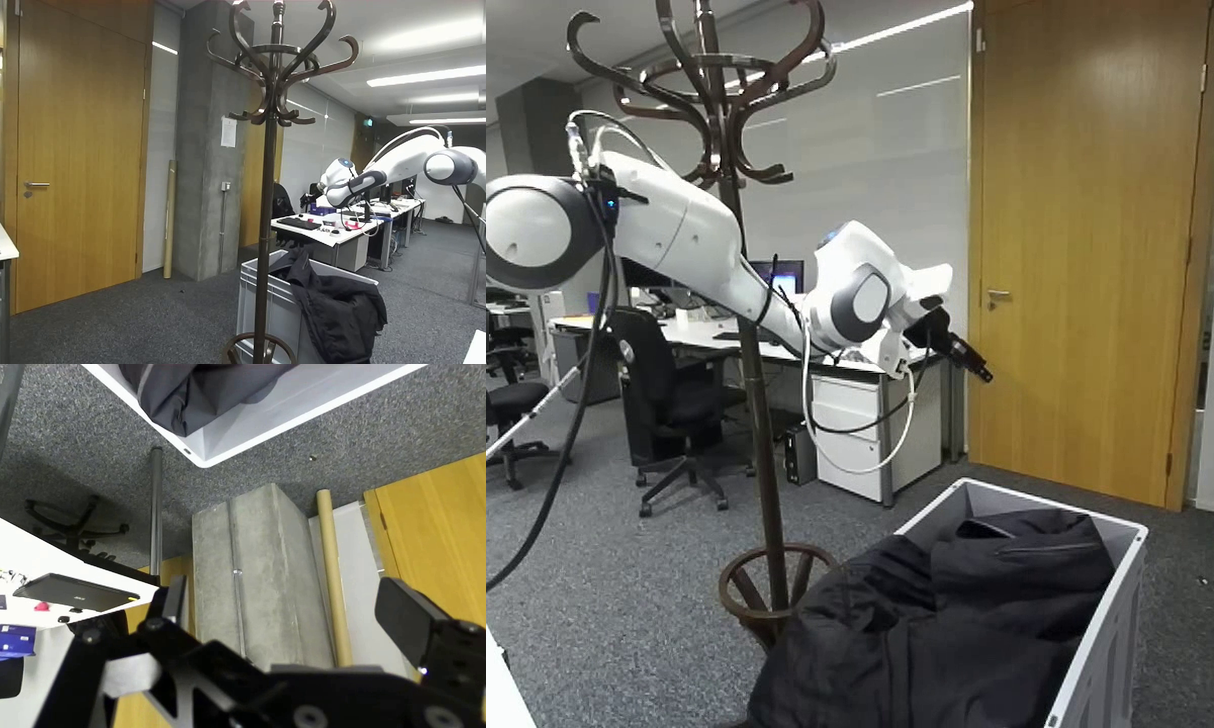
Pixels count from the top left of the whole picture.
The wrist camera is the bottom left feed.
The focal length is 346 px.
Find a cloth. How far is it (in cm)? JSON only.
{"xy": [208, 394], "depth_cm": 46.3}
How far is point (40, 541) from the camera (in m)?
0.934
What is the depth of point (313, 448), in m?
1.712
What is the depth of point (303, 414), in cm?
53.0
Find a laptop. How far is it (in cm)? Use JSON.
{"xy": [76, 593], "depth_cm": 121.8}
